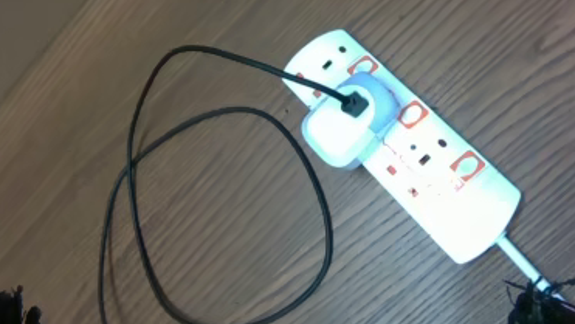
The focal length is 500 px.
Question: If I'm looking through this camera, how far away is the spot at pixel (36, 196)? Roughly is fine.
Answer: 21 in.

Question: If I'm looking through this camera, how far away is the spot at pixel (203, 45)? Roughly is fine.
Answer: 19 in.

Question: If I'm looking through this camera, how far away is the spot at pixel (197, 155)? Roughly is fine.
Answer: 19 in.

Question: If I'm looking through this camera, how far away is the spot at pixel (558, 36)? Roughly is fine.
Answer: 14 in.

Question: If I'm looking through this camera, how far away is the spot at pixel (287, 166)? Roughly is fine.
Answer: 17 in.

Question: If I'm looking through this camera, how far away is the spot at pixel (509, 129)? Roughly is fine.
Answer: 15 in.

